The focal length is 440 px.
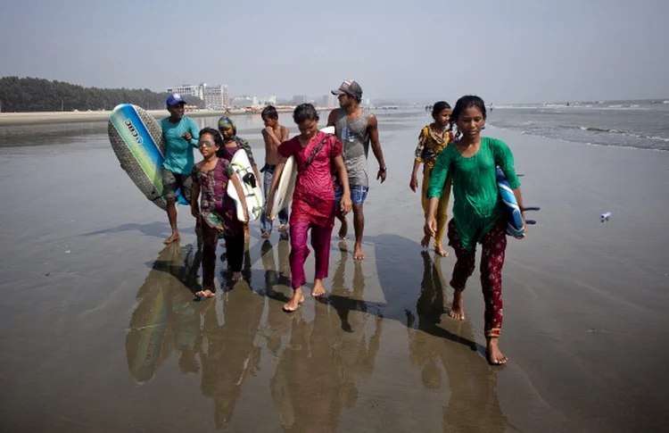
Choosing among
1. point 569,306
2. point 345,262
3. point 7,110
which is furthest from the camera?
point 7,110

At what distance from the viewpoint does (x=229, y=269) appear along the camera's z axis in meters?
4.82

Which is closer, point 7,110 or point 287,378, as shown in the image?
point 287,378

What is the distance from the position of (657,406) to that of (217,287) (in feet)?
11.6

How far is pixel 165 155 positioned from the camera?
5840mm

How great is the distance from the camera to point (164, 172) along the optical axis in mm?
5773

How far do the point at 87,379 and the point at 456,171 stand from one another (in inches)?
111

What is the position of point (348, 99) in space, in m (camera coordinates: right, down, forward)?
(0.16, -1.32, 5.00)

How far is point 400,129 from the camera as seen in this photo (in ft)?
92.2

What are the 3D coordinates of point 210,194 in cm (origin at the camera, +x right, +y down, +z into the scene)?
(-117, -21, 420)

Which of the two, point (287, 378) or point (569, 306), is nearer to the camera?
point (287, 378)

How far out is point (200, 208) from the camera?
4273 mm

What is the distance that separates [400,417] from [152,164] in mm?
4971

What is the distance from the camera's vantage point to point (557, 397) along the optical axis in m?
2.56

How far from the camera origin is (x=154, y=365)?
9.75 feet

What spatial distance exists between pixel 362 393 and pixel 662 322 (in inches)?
95.8

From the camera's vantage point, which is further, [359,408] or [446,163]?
[446,163]

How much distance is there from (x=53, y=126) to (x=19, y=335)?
136 feet

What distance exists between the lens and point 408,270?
4660 mm

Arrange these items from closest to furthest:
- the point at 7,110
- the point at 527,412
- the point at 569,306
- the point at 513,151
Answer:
the point at 527,412
the point at 569,306
the point at 513,151
the point at 7,110

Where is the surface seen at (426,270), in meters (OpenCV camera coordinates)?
(0.98, 0.57, 4.69)

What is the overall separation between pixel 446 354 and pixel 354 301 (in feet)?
3.67

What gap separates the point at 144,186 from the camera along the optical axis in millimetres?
6129
